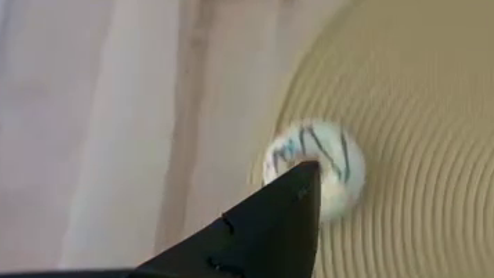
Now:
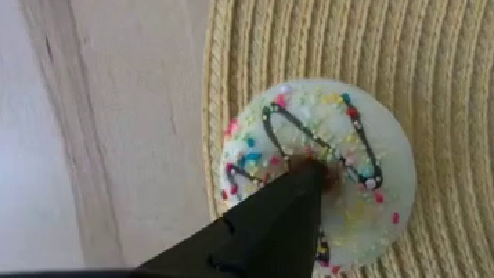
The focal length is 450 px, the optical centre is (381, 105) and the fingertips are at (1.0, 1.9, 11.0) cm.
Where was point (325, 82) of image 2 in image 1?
[333, 124]
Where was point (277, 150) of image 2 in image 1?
[303, 151]
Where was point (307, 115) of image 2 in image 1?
[321, 137]
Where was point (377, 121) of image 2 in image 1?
[354, 148]
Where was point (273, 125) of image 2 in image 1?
[304, 137]
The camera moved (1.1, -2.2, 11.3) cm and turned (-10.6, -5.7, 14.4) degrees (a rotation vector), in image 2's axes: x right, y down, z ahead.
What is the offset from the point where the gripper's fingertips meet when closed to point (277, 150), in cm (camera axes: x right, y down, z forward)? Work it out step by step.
Match in image 1: (303, 151)
Lens distortion: small
With the camera's turn undone = (303, 151) rotated by (10.6, 5.7, -14.4) degrees = (352, 80)
Disparity in x = 352 - 277 = 75 px
Pixels from centre = 352 - 381 = -29 px
Depth = (focal length · move right - pixels from centre · move ahead) / disparity = (450 · 1.1 - (-29) · 11.3) / 75 = (495 - (-327.7)) / 75 = 822.7 / 75 = 11.0 cm
Right of the camera = (x - centre x) · depth / focal length = (277 - 381) · 11.0 / 450 = -2.5 cm
Down from the camera = (y - centre y) · depth / focal length = (150 - 105) · 11.0 / 450 = 1.1 cm
From the fingertips = (right, down, depth) - fingertips = (-2.5, 1.1, 11.0) - (1.0, 1.9, 11.0) = (-3.5, -0.8, 0.0) cm
If I closed now, would that point be between the fingertips? maybe
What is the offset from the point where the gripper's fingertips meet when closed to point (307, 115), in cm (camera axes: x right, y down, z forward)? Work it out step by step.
Match in image 1: (321, 137)
Lens distortion: small
With the camera's turn undone = (321, 137) rotated by (10.6, 5.7, -14.4) degrees = (365, 63)
Disparity in x = 365 - 307 = 58 px
Pixels from centre = 365 - 381 = -16 px
Depth = (focal length · move right - pixels from centre · move ahead) / disparity = (450 · 1.1 - (-16) · 11.3) / 58 = (495 - (-180.8)) / 58 = 675.8 / 58 = 11.7 cm
Right of the camera = (x - centre x) · depth / focal length = (307 - 381) · 11.7 / 450 = -1.9 cm
Down from the camera = (y - centre y) · depth / focal length = (115 - 105) · 11.7 / 450 = 0.3 cm
From the fingertips = (right, down, depth) - fingertips = (-1.9, 0.3, 11.7) - (1.0, 1.9, 11.0) = (-2.9, -1.6, 0.7) cm
If I closed now, would that point be between the fingertips? maybe
